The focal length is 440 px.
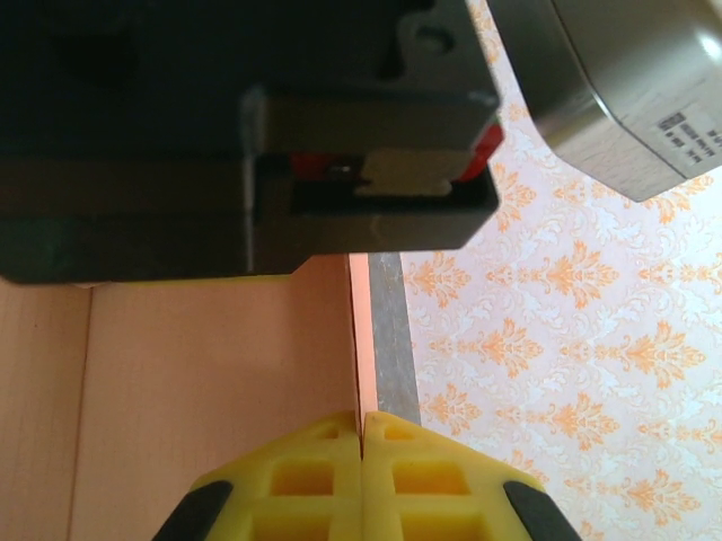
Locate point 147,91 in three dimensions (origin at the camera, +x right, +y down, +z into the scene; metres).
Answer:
(-0.016, -0.013, 0.033)

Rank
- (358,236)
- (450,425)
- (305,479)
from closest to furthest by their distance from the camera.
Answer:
(358,236) < (305,479) < (450,425)

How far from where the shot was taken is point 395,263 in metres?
0.421

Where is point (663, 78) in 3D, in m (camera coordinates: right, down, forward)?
(0.045, -0.028, 0.065)

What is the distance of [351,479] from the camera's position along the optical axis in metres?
0.065

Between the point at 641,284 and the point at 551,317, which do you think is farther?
the point at 551,317

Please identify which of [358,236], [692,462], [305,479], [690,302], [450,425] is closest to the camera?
[358,236]

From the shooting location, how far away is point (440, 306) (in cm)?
43.9

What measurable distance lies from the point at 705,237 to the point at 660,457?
7.94 inches

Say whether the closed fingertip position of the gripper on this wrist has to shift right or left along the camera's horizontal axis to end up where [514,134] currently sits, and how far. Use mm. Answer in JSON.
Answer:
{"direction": "right", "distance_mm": 126}

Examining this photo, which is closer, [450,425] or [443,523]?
[443,523]

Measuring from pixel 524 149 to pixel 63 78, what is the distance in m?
0.383

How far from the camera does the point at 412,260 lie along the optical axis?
43.7cm

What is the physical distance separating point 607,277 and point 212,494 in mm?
385

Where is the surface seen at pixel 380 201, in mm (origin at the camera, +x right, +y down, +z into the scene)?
(2, -7, 48)

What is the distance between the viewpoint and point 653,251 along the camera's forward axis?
352 millimetres

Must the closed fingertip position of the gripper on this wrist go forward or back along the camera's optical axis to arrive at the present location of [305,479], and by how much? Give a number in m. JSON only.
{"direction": "back", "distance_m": 0.021}

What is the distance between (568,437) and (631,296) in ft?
0.503

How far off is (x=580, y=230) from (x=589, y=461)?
22.6 centimetres

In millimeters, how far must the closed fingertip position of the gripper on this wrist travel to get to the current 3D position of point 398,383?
339

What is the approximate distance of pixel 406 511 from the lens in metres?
0.058

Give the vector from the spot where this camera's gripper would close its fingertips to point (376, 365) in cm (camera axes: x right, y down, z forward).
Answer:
(0.9, 4.9, 28.2)

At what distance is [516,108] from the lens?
1.200ft

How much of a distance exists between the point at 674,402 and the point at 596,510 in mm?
140

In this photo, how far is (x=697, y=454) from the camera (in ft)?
1.239

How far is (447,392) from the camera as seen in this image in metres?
0.461

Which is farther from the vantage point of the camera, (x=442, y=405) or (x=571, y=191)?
(x=442, y=405)
